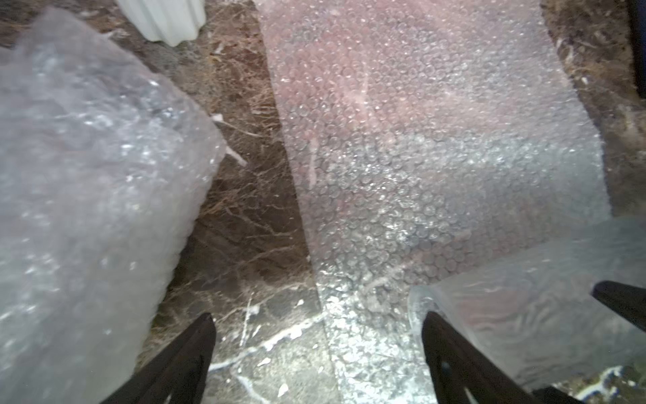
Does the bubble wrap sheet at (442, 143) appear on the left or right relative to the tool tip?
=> right
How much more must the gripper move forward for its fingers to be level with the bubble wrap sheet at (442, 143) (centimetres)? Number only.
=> 14.3
